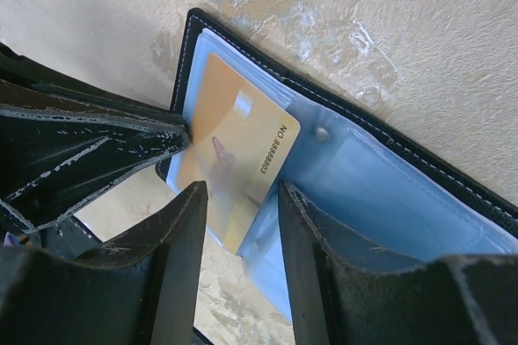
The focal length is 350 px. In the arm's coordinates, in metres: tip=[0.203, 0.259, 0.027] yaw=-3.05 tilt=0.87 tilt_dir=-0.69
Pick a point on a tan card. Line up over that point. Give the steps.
Tan card: at (243, 134)
Where the gripper would land: (245, 186)
Gap right in the image ≈ -0.001 m
Gap up in the image ≈ 0.024 m
Image right, in the arm's axes = (cos(yaw), sin(yaw)) = (cos(-3.05), sin(-3.05)) = (-0.996, -0.091)
Image up, in the arm's axes = (-sin(yaw), cos(yaw)) = (0.091, -0.996)
Move = gap right × image right + gap up × image up = -0.001 × (-0.996, -0.091) + 0.024 × (0.091, -0.996) = (0.003, -0.024) m
New position = tip + move = (0.203, 0.259) + (0.003, -0.024) = (0.206, 0.235) m
Distance to move = √(0.003² + (-0.024)²) = 0.024 m
Lined up already (within 0.02 m)? 0.024 ≥ 0.02, so no
